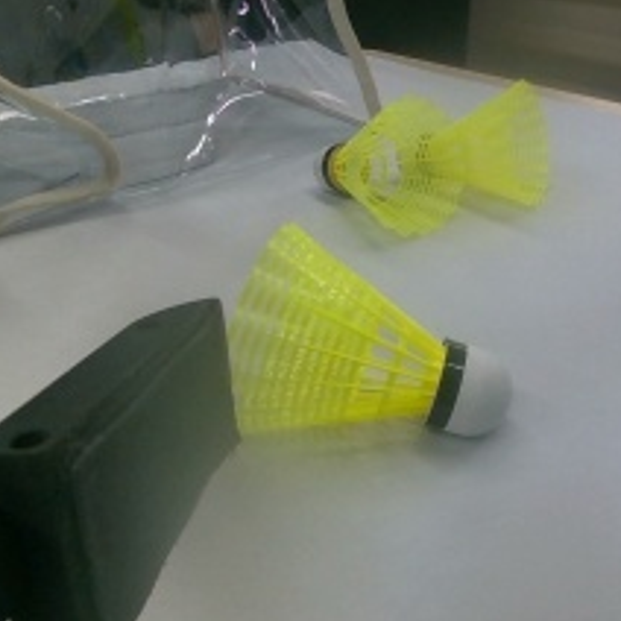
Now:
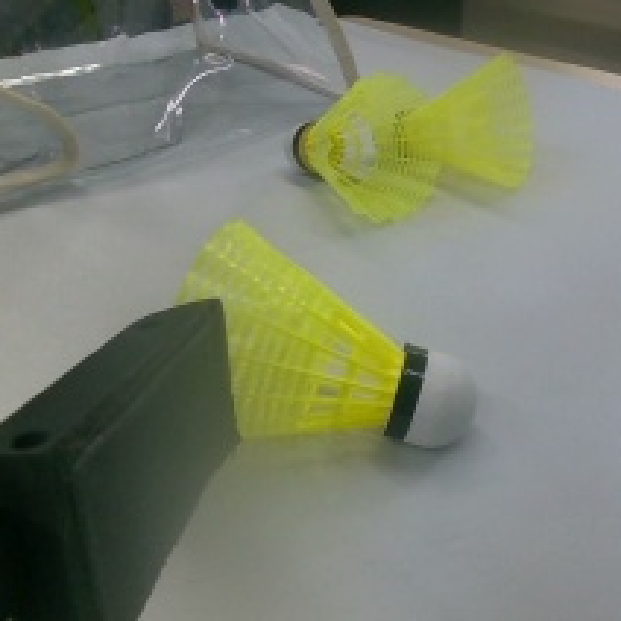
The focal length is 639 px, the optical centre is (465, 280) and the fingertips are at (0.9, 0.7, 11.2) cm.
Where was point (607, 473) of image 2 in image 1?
out of view
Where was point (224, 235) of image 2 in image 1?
[282, 235]
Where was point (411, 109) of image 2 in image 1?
[434, 132]
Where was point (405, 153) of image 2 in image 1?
[429, 173]
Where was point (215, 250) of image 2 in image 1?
[276, 247]
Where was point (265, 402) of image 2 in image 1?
[319, 388]
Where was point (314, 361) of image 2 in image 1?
[365, 351]
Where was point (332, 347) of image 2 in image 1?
[381, 338]
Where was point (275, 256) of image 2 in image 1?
[326, 256]
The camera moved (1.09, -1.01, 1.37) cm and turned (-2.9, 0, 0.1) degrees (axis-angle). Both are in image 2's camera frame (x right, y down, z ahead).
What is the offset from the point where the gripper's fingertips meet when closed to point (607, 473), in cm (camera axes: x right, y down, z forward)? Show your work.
Match in image 1: out of view, so can't triangulate
Depth ≈ 17.8 cm
Right of the camera = (x - centre x) × depth / focal length = (607 - 465) × 17.8 / 639 = 4.0 cm
Down from the camera = (y - centre y) × depth / focal length = (473 - 280) × 17.8 / 639 = 5.4 cm
Offset = (right, down, depth) - fingertips = (4.0, 5.4, 17.8) - (0.9, 0.7, 11.2) = (3.1, 4.7, 6.6) cm
Between the fingers? no
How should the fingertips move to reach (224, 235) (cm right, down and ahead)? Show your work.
Match in image 1: (282, 235)
Lens distortion: small
Corrected for the turn = (282, 235) rotated by (2.9, 0, -0.1) degrees = (281, 203)
Shift in x = 281 - 224 = 57 px
Pixels from centre = 281 - 465 = -184 px
Depth = (focal length × move right - pixels from centre × move ahead) / shift = (639 × 1.09 - (-184) × 1.37) / 57 = (696.51 - (-252.08)) / 57 = 948.59 / 57 = 16.6 cm
Right of the camera = (x - centre x) × depth / focal length = (224 - 465) × 16.6 / 639 = -6.3 cm
Down from the camera = (y - centre y) × depth / focal length = (235 - 280) × 16.6 / 639 = -1.2 cm
Offset = (right, down, depth) - fingertips = (-6.3, -1.2, 16.6) - (0.9, 0.7, 11.2) = (-7.2, -1.9, 5.4) cm
Between the fingers? no
